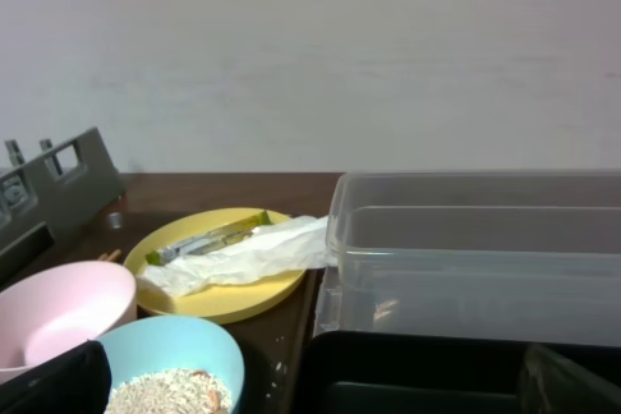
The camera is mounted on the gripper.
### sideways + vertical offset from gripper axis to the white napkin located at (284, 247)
Left 2.4cm / down 10.6cm

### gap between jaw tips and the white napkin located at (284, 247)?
29.5cm

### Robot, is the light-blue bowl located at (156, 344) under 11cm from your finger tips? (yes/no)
No

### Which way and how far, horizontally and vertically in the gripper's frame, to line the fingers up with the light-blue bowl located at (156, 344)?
Left 10.8cm / down 12.4cm

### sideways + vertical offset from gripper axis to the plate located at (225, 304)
Left 7.5cm / down 14.5cm

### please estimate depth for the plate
37.1cm

